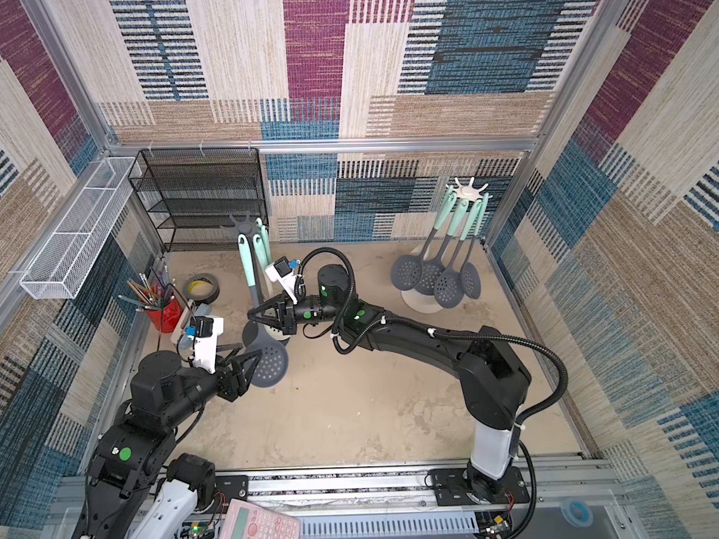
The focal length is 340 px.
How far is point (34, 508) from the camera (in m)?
0.698
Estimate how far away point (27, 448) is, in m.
0.688
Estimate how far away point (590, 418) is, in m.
0.831
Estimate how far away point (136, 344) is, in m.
1.015
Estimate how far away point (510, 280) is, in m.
1.148
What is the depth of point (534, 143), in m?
0.953
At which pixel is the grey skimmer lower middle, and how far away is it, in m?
(449, 287), 0.935 m
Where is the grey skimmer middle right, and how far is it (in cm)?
(431, 268), 95.7 cm
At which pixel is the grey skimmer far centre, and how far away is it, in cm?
(406, 270), 97.3 cm
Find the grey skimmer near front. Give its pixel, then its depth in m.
(470, 279), 0.955 m
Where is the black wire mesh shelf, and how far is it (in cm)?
(192, 195), 110.2 cm
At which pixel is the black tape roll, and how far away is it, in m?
(201, 287), 1.114 m
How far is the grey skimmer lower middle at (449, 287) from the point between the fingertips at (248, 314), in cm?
55.4
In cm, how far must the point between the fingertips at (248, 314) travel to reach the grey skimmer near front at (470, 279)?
62.3
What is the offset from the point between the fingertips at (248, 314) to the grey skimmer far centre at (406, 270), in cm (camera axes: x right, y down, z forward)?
40.2, -9.7, 25.2
